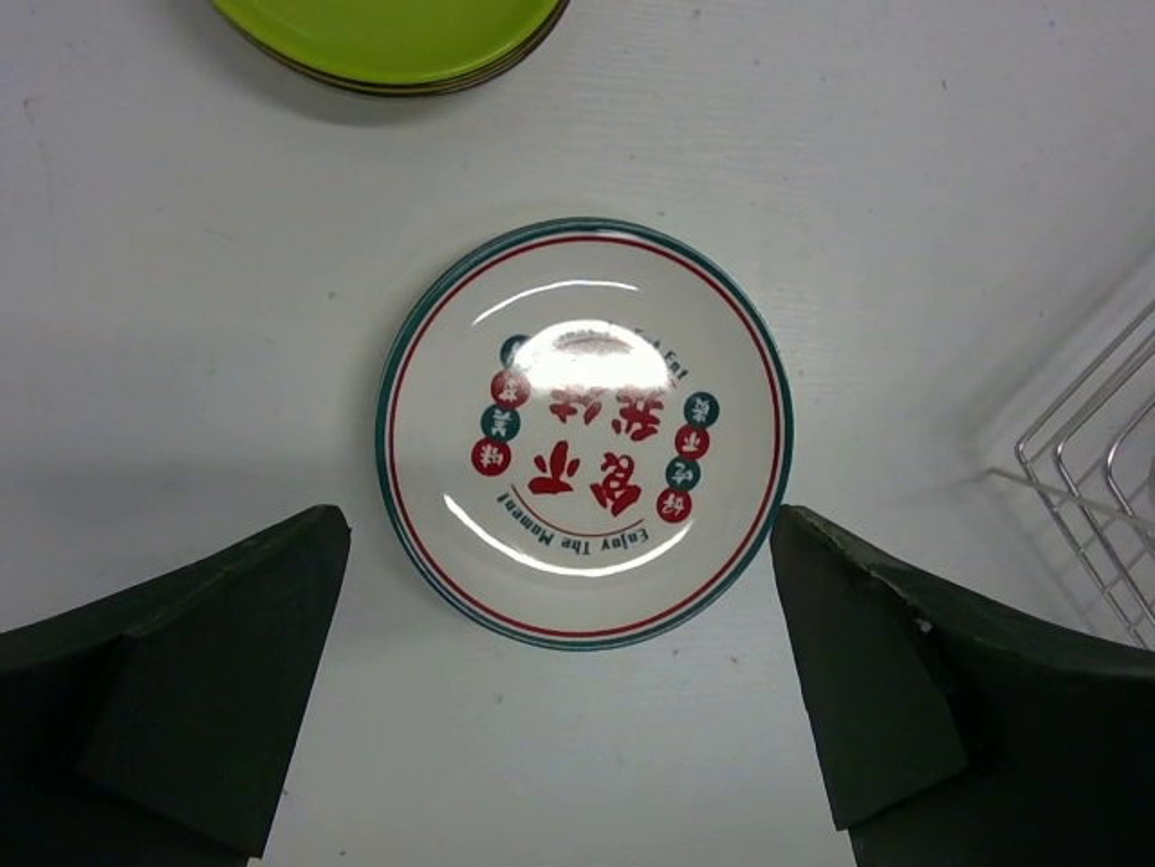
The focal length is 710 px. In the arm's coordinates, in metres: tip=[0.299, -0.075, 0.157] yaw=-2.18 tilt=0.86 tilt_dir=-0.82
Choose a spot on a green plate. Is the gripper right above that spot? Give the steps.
Green plate: pixel (394, 44)
Spot straight below the gripper: (481, 465)
Gap right in the picture ~ -0.034 m
Gap up in the picture ~ 0.158 m
Picture right, in the arm's axes = (cos(yaw), sin(yaw)) = (cos(-2.18), sin(-2.18)) = (-0.572, -0.820)
Picture up, in the arm's axes = (-sin(yaw), cos(yaw)) = (0.820, -0.572)
Move = gap right * picture right + gap up * picture up = -0.034 * (-0.572, -0.820) + 0.158 * (0.820, -0.572) = (0.149, -0.062) m
Goal = tip + move = (0.299, -0.075) + (0.149, -0.062) = (0.448, -0.137) m
Distance to move = sqrt(0.149**2 + (-0.062)**2) = 0.161 m
Lined up (within 0.02 m)? 0.161 >= 0.02, so no
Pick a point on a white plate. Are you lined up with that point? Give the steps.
White plate: pixel (587, 432)
Spot straight below the gripper: (481, 465)
Gap right in the picture ~ 0.045 m
Gap up in the picture ~ 0.013 m
Picture right, in the arm's axes = (cos(yaw), sin(yaw)) = (cos(-2.18), sin(-2.18)) = (-0.572, -0.820)
Picture up, in the arm's axes = (-sin(yaw), cos(yaw)) = (0.820, -0.572)
Move = gap right * picture right + gap up * picture up = 0.045 * (-0.572, -0.820) + 0.013 * (0.820, -0.572) = (-0.015, -0.044) m
Goal = tip + move = (0.299, -0.075) + (-0.015, -0.044) = (0.284, -0.119) m
Distance to move = sqrt((-0.015)**2 + (-0.044)**2) = 0.046 m
Lined up (within 0.02 m)? 0.046 >= 0.02, so no
